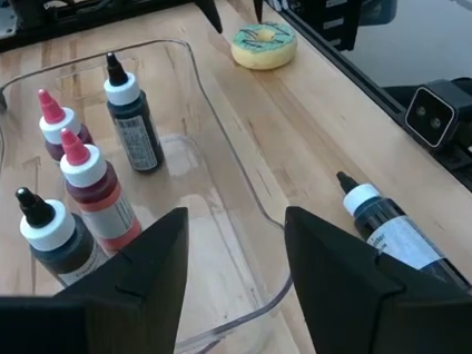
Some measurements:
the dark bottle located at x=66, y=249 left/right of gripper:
Left
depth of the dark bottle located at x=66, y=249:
0.214 metres
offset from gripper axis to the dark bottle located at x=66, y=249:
0.094 metres to the left, 0.070 metres down
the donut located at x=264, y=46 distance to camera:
0.438 metres
